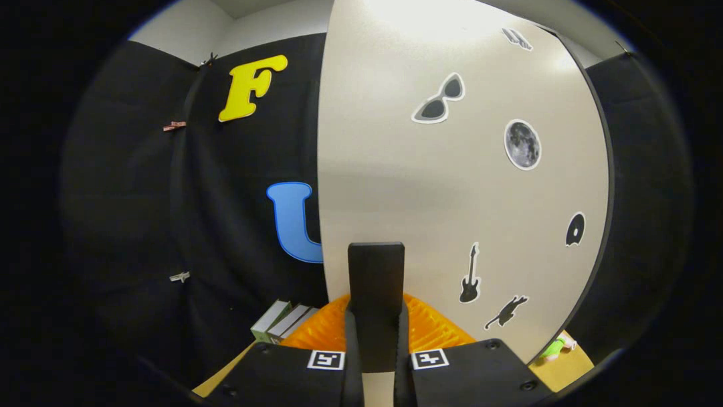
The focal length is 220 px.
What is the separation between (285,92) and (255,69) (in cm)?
23.7

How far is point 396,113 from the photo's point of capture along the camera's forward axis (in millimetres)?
156

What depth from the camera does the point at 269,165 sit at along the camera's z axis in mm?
687

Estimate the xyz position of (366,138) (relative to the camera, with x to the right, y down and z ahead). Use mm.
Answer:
(3, -55, 157)

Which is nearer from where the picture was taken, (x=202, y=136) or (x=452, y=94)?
(x=452, y=94)

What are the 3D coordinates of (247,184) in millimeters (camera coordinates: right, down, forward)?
(-402, -75, 694)

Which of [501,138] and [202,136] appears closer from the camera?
[501,138]

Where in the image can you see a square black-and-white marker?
(326, 359)

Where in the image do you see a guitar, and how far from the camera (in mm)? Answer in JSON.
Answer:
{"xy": [470, 275], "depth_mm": 167}

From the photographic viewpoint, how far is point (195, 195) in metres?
0.694

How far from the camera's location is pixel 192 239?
697 mm

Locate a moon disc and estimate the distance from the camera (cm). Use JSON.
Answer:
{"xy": [522, 144], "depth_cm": 15.3}

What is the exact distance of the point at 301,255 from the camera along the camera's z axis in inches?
27.97

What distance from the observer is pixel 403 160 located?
160 millimetres

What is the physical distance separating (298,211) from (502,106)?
0.655 metres

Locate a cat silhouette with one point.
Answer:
[507, 312]

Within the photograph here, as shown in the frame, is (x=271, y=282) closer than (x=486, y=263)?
No

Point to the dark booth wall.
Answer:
(146, 220)

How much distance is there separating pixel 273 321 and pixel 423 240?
444 mm

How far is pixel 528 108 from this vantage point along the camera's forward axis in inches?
5.77

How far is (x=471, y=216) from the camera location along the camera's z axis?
0.163 metres

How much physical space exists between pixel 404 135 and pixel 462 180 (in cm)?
6.1
